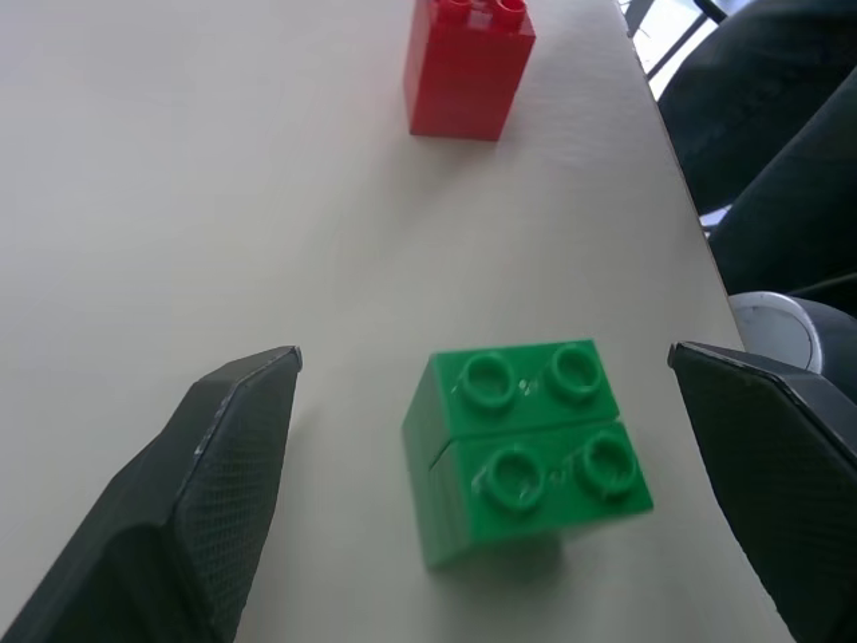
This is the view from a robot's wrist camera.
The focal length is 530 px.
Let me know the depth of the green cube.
Depth: 3.4 inches.
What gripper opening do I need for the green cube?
Just about 1.6 inches.
